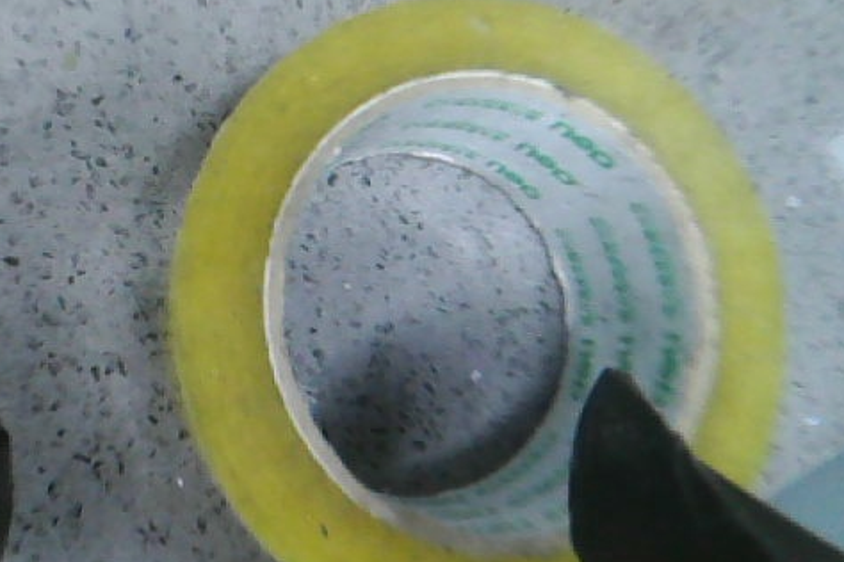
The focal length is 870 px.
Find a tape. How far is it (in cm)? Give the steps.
Pixel: (627, 180)
Endpoints: (248, 527), (693, 102)
Size in pixels = sqrt((693 - 248)**2 + (527 - 102)**2) = 615 px
Actual size ~ 11.3 cm
Depth = focal length * actual size / size in pixels = 870 * 11.3 / 615 = 16.0 cm
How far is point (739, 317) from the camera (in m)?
0.16
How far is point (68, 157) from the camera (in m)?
0.19
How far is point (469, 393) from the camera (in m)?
0.20
